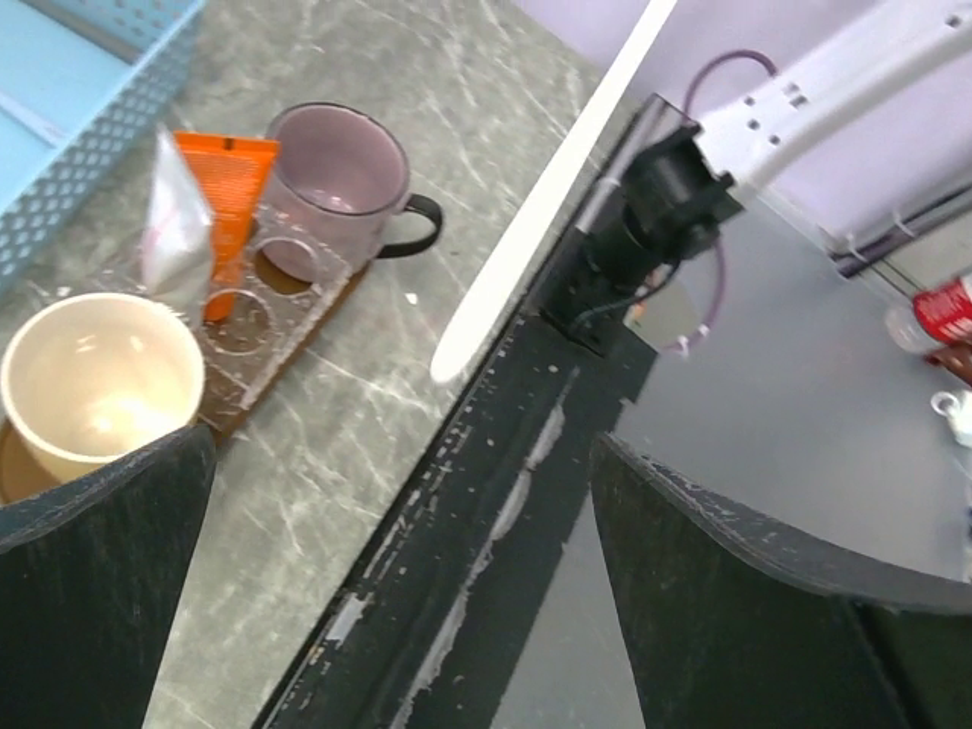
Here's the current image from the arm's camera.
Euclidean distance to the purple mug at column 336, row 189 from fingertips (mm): 364
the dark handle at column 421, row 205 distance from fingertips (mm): 298
